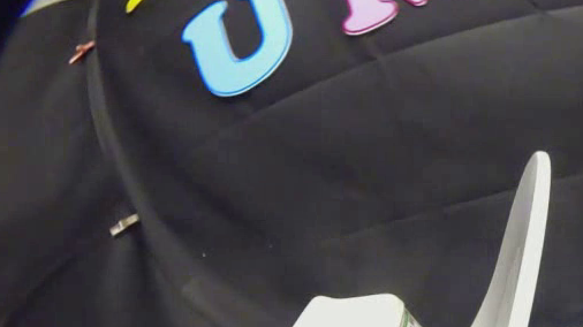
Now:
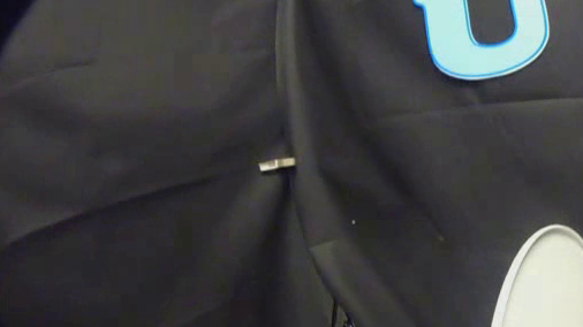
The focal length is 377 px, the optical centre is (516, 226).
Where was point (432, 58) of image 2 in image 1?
[206, 85]
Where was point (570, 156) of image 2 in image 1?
[338, 133]
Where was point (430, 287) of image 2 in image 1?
[285, 292]
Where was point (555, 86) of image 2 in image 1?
[310, 74]
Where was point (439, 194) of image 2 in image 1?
[251, 204]
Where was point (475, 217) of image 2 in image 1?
[286, 215]
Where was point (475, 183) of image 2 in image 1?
[273, 185]
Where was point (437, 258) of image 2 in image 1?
[276, 264]
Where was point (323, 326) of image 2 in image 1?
out of view
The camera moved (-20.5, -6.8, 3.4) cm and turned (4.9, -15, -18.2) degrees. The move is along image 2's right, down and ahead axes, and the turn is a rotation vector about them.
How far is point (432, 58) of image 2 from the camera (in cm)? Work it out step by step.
In image 1: (206, 85)
Lens distortion: too large to triangulate
Estimated depth ≈ 73.4 cm
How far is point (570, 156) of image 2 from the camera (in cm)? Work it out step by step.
In image 1: (338, 133)
Lens distortion: too large to triangulate
Estimated depth ≈ 73.4 cm
